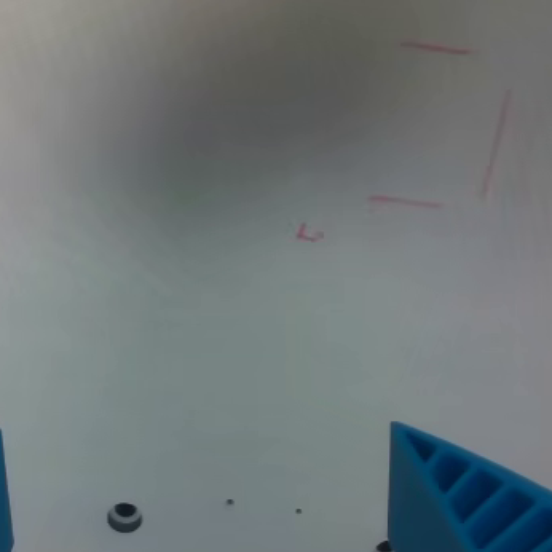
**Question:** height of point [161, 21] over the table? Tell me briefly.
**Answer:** It's 0.0 cm up.

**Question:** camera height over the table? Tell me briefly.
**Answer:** It's 43.4 cm up.

